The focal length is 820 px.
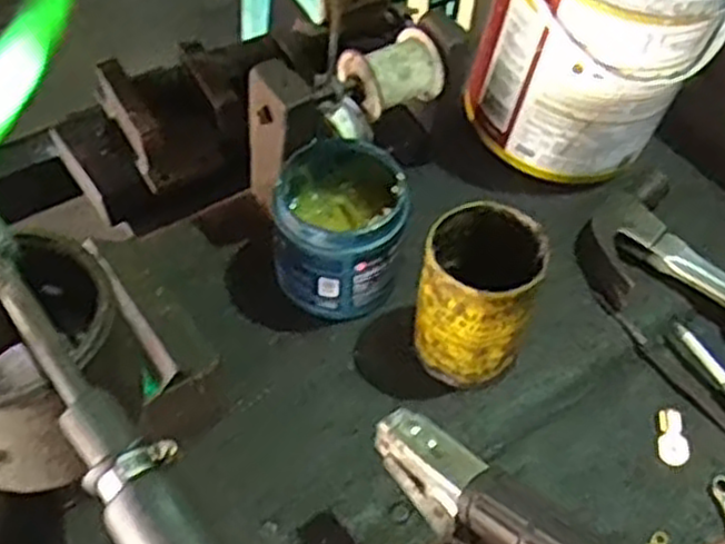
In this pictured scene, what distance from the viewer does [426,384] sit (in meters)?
0.583

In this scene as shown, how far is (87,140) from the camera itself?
36.53 inches

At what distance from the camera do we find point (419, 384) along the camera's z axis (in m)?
0.583

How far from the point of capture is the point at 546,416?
1.871ft

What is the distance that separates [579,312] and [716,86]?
0.847 ft

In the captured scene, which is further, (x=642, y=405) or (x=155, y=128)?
(x=155, y=128)

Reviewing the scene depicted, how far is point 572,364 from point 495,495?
0.245 m

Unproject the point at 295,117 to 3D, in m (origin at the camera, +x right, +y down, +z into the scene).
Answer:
(-0.048, -0.111, 0.592)

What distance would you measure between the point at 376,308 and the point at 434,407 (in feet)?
0.288

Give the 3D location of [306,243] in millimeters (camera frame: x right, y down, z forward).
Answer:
(-37, -19, 547)

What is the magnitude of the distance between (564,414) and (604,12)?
0.913 feet

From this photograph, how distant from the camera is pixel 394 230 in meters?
0.546

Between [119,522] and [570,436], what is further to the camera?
[570,436]

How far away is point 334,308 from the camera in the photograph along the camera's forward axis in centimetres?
59.9

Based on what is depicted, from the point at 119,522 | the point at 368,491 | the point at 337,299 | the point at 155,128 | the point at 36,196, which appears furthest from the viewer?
the point at 36,196

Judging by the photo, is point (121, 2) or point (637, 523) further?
point (121, 2)

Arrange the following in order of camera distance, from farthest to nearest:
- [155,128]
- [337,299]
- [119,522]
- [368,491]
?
[155,128], [337,299], [368,491], [119,522]

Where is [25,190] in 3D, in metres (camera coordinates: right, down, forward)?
(-0.422, -0.101, 1.039)

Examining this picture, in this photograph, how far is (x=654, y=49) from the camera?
59.0 centimetres

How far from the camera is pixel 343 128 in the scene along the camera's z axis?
59.9 cm

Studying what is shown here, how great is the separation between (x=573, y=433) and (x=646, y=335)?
0.350 ft

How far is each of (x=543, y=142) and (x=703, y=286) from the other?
169mm

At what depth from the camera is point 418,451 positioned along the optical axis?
16.25 inches
